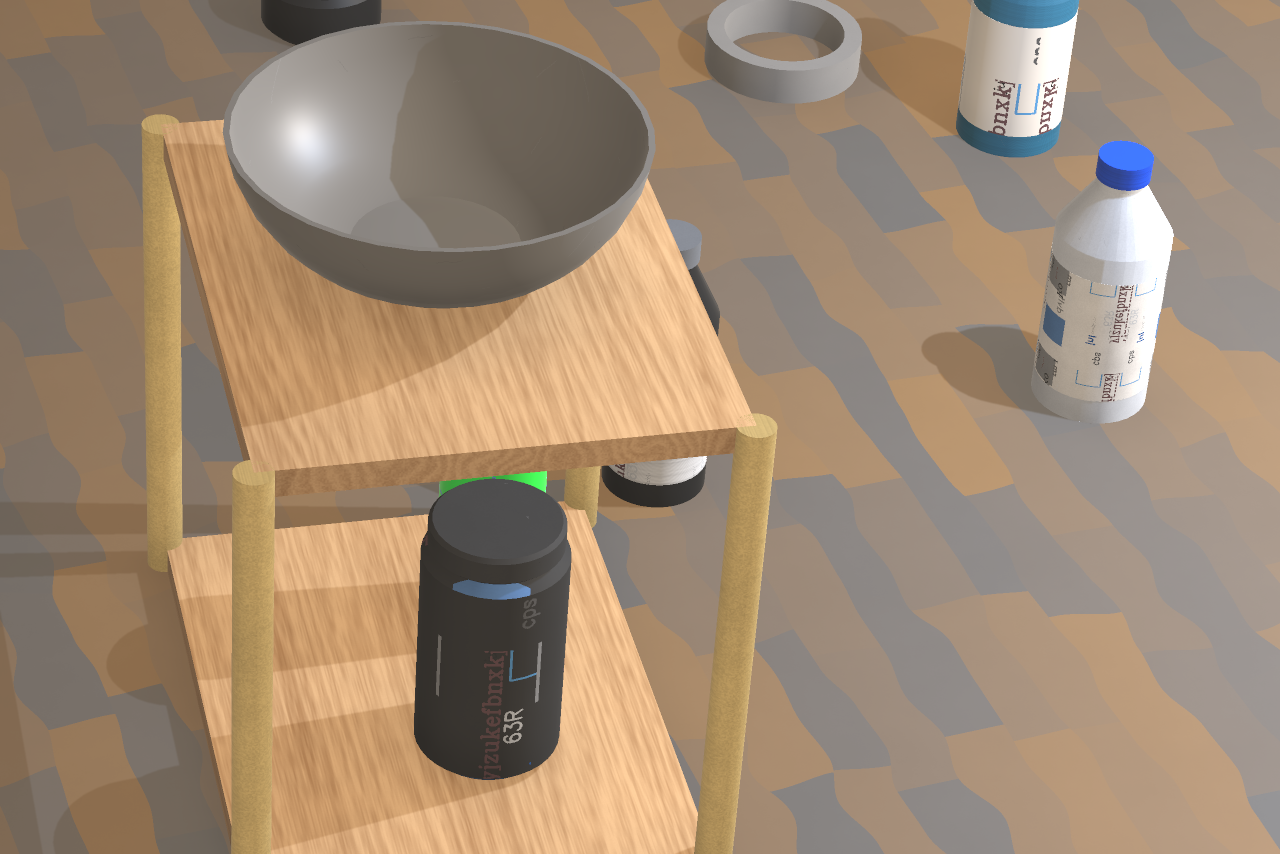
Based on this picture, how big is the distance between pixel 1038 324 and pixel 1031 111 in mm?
184

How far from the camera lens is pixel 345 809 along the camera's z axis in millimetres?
1856

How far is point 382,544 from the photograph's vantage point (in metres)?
2.02

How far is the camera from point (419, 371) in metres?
1.71

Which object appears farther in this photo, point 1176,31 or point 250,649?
point 1176,31

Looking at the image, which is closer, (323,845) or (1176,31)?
(323,845)

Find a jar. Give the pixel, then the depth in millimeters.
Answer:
[492,629], 1816 millimeters

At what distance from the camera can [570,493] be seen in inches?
80.81

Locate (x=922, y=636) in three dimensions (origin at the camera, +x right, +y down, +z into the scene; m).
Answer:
(0.146, 0.108, 2.012)

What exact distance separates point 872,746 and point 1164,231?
1.197ft

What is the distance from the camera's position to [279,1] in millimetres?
2430

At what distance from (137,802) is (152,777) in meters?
0.02

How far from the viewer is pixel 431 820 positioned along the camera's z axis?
1854 mm

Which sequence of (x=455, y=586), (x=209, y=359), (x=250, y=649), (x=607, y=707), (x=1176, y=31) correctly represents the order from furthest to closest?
(x=1176, y=31)
(x=209, y=359)
(x=607, y=707)
(x=455, y=586)
(x=250, y=649)

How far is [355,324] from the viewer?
1.74 m

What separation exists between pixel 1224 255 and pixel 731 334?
0.32 m

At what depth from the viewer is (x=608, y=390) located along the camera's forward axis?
1712 mm

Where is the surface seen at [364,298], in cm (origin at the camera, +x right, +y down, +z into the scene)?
(-12.4, -5.8, 175.7)
